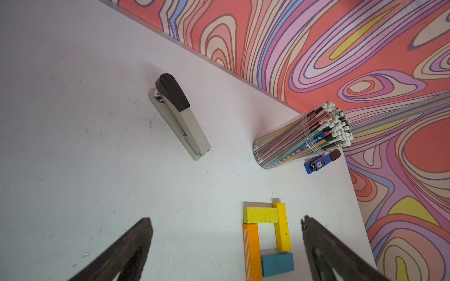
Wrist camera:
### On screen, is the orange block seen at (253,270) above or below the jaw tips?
Below

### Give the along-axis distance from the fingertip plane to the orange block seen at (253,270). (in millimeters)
88 millimeters

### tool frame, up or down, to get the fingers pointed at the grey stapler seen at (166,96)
Up

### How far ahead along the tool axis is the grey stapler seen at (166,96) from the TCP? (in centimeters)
19.9 centimeters

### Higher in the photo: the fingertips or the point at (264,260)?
The fingertips

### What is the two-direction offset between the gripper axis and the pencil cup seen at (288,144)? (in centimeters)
12.6 centimeters to the right, then 6.7 centimeters down

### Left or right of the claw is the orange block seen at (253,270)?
Right

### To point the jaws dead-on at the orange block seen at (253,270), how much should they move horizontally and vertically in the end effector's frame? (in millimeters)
49 millimeters to the right, then 237 millimeters down

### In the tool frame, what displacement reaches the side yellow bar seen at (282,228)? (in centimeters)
12.3 centimeters to the right, then 23.5 centimeters down, then 16.2 centimeters forward

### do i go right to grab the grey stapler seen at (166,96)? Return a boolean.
False

